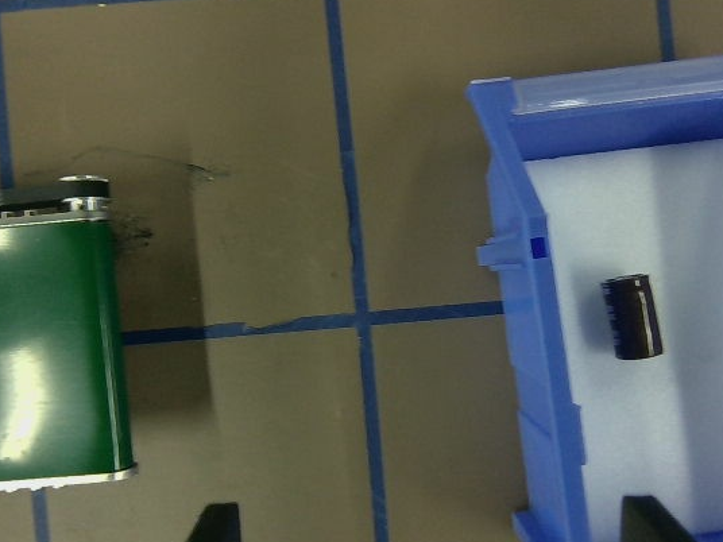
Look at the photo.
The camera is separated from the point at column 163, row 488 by 44.1 centimeters.
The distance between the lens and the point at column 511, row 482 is 43.9 centimeters.
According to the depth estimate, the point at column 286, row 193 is 43.9 centimeters from the camera.
